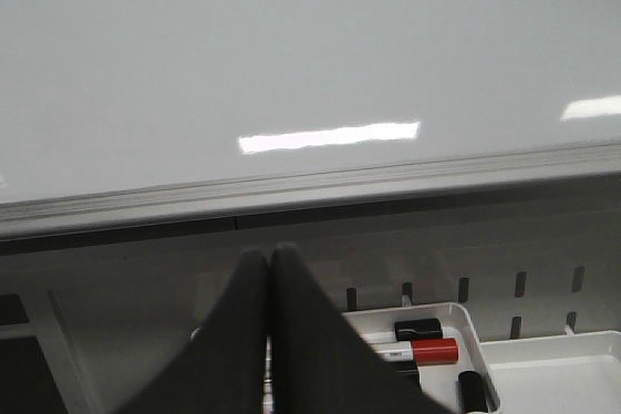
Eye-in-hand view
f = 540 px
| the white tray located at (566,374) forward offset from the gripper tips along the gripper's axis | 0.21 m |
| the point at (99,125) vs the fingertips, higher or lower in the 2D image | higher |
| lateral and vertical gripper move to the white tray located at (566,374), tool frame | right: 0.22 m and down: 0.23 m |
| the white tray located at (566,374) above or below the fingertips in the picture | below |
